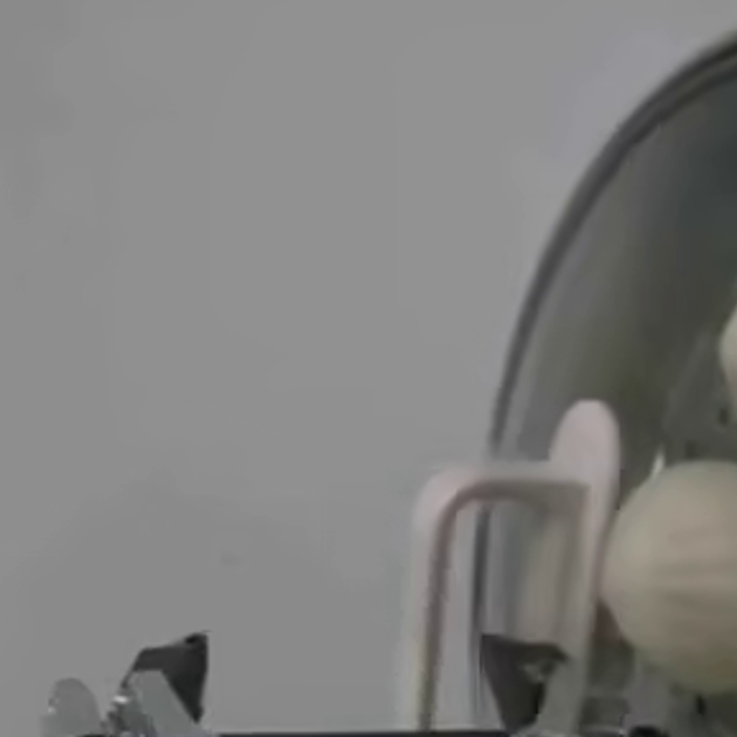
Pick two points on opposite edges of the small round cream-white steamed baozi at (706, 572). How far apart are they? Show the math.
Real span ≈ 7.5 cm
Edge pixels: (706, 462), (706, 692)
Apparent span = 692 - 462 = 230 px
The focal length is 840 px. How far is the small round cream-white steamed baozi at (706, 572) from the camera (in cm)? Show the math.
Distance from the camera = focal length * real span / apparent span = 840 * 7.5 / 230 = 27.4 cm
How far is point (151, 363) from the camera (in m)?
0.517
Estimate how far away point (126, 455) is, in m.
0.524
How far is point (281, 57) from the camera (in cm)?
49.7
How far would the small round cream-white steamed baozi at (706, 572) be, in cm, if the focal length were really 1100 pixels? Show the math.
Distance from the camera = focal length * real span / apparent span = 1100 * 7.5 / 230 = 35.9 cm
